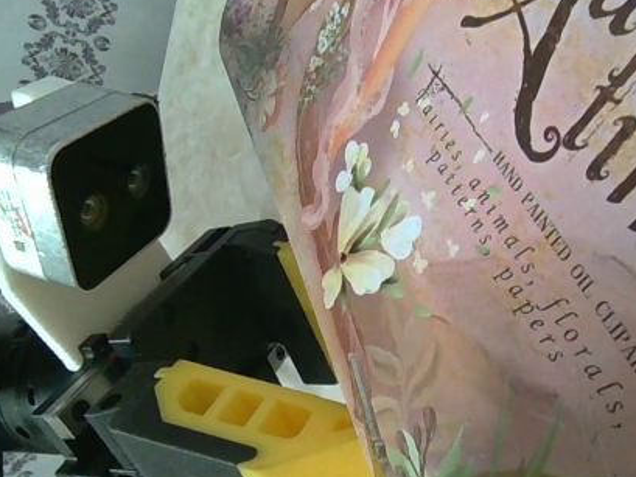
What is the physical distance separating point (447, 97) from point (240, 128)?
31.8cm

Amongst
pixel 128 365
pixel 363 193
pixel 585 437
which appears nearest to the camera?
pixel 585 437

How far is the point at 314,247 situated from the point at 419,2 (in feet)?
0.187

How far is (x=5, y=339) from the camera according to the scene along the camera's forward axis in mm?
227

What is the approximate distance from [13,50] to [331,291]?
1.905 feet

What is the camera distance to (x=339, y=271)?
13.4 centimetres

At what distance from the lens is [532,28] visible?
0.099 meters

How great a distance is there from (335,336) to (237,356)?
0.294ft

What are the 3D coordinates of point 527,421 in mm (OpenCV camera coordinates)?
(31, 27, 86)

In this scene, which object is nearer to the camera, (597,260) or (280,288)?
(597,260)

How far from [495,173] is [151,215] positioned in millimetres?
113

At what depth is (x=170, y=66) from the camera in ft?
1.898

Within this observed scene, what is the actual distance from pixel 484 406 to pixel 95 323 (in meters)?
0.133

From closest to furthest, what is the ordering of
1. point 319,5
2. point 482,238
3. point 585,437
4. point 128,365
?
point 585,437
point 482,238
point 319,5
point 128,365

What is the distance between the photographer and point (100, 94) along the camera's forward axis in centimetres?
17.1

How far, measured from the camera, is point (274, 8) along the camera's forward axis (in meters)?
0.180

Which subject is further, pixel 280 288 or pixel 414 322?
pixel 280 288

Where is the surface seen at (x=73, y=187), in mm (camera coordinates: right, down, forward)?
(-57, -12, 153)

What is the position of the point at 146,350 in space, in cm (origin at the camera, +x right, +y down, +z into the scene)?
(-4.9, 3.2, 18.1)

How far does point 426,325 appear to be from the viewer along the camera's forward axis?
108 millimetres

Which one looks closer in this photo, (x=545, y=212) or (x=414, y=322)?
(x=545, y=212)

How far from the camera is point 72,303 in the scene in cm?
18.3

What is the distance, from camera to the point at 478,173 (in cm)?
10.4
